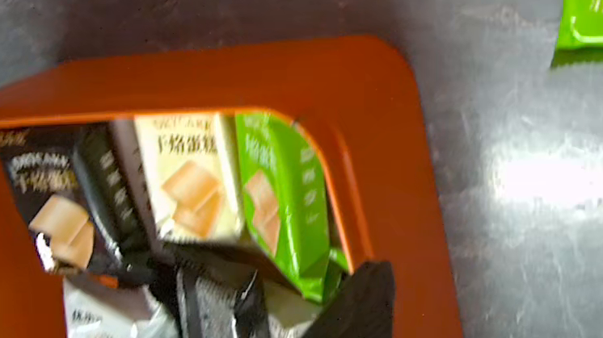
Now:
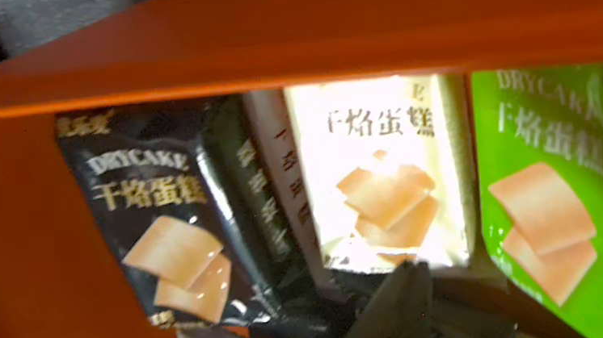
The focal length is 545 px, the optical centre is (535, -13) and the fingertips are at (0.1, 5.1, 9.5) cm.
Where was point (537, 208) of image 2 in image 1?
[261, 197]
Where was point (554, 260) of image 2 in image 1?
[268, 227]
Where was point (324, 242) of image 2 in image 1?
[157, 220]
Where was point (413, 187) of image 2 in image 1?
[208, 185]
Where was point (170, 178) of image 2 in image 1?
[59, 172]
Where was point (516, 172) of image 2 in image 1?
[252, 175]
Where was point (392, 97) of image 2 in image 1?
[194, 128]
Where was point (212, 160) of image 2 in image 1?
[83, 163]
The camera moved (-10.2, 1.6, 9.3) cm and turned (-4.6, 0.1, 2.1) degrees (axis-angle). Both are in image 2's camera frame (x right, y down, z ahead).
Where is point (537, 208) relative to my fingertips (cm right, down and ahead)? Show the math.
Same point in image 1: (261, 197)
Lens distortion: small
With the camera's turn undone = (261, 197) rotated by (4.6, -0.1, -2.1) degrees = (274, 158)
Shift in x = 274 - 537 = -263 px
Pixels from centre = 274 - 535 = -261 px
Depth = (focal length × move right - pixels from centre × move ahead) / shift = (545 × (-10.2) - (-261) × 9.3) / (-263) = (-5559 - (-2427.3)) / (-263) = -3131.7 / (-263) = 11.9 cm
Right of the camera ≈ 0.1 cm
Down from the camera ≈ 4.5 cm
From the fingertips = (right, down, depth) - fingertips = (0.1, 4.5, 11.9) - (0.1, 5.1, 9.5) = (0.0, -0.6, 2.4) cm
Would closing now pinch that exact spot? no
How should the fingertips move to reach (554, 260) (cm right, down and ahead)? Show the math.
Same point in image 1: (268, 227)
Lens distortion: small
With the camera's turn undone = (268, 227) rotated by (4.6, -0.1, -2.1) degrees = (283, 186)
Shift in x = 283 - 554 = -271 px
Pixels from centre = 283 - 535 = -252 px
Depth = (focal length × move right - pixels from centre × move ahead) / shift = (545 × (-10.2) - (-252) × 9.3) / (-271) = (-5559 - (-2343.6)) / (-271) = -3215.4 / (-271) = 11.9 cm
Right of the camera ≈ 0.4 cm
Down from the camera ≈ 5.6 cm
From the fingertips = (right, down, depth) - fingertips = (0.4, 5.6, 11.9) - (0.1, 5.1, 9.5) = (0.3, 0.5, 2.4) cm
Would closing now pinch that exact spot? no
